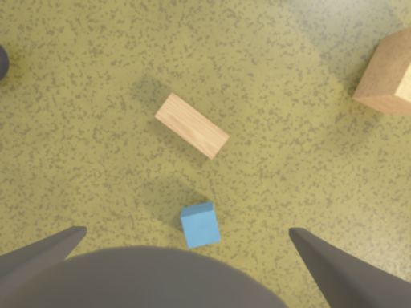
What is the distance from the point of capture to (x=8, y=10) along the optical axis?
403 mm

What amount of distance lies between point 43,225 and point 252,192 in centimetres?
26.6

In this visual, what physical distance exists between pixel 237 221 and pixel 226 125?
121mm

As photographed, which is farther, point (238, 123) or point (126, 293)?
point (238, 123)

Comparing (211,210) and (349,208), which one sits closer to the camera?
(211,210)

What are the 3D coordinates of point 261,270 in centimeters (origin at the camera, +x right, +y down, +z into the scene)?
(7.2, 15.0, 44.5)

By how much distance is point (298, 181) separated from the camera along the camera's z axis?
16.95 inches

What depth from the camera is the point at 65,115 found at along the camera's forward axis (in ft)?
1.374

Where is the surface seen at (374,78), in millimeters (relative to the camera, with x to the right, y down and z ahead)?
(186, -84, 381)

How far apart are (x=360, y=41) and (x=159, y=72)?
0.241 meters

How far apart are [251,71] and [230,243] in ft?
0.706

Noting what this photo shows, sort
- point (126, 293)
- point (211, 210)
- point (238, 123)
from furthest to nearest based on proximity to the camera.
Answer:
point (238, 123)
point (211, 210)
point (126, 293)

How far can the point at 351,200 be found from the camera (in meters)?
0.434

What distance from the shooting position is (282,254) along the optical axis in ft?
1.451

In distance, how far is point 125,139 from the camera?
423mm

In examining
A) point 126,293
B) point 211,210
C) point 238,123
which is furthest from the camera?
point 238,123

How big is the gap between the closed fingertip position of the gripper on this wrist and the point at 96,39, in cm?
32.7

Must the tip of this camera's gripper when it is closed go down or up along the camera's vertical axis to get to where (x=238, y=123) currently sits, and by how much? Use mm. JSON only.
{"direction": "up", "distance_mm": 71}

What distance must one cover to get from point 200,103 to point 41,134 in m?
0.197

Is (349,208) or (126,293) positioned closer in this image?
(126,293)

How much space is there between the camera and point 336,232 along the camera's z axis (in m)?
0.439

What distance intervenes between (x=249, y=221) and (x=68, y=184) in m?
0.230

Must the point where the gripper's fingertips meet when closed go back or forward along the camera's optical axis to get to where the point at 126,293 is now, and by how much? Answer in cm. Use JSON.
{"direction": "back", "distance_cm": 11.8}

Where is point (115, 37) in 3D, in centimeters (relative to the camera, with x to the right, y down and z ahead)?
(-10.6, -13.8, 40.8)

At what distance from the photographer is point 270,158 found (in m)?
0.427

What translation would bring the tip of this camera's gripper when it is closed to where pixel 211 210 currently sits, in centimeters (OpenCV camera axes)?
(1.5, 3.0, 24.0)

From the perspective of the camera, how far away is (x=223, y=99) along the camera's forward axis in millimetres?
417
